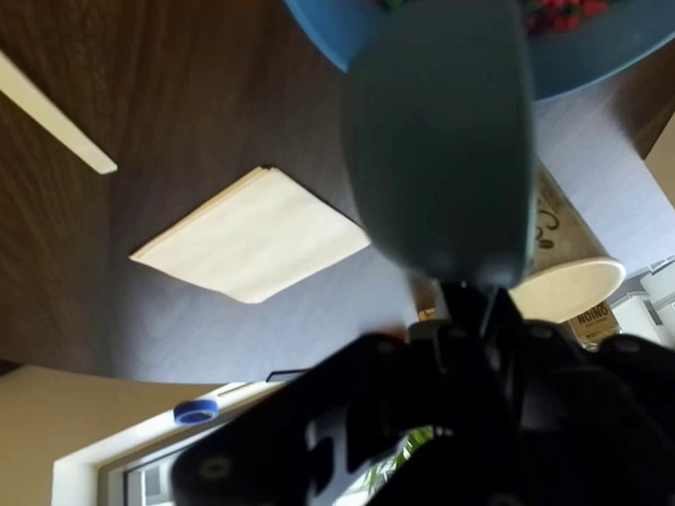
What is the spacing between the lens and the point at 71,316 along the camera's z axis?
0.41 metres

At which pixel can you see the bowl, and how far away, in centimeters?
[624,48], 19.4 centimeters

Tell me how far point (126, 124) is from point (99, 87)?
0.98 inches

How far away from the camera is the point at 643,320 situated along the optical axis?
3797 mm

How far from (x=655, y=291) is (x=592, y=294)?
13.991 ft

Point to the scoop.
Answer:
(440, 141)

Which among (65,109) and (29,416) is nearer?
(65,109)

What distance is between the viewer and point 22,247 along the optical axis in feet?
1.08

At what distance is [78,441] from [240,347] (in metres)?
1.02

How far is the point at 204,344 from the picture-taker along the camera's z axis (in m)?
0.51

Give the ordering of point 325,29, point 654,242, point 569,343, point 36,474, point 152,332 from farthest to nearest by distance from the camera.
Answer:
point 36,474
point 654,242
point 152,332
point 325,29
point 569,343

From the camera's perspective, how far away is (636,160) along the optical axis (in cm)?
39.3

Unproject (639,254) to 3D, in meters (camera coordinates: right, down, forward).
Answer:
(0.344, 0.001, 0.565)

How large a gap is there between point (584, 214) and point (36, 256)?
1.405 feet

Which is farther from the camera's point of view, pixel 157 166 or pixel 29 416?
pixel 29 416

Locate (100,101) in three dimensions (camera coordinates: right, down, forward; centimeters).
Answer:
(-11.1, -7.1, 25.2)

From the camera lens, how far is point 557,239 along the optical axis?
0.855 ft

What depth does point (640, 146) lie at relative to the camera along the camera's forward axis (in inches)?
14.82

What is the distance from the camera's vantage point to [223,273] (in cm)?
40.2
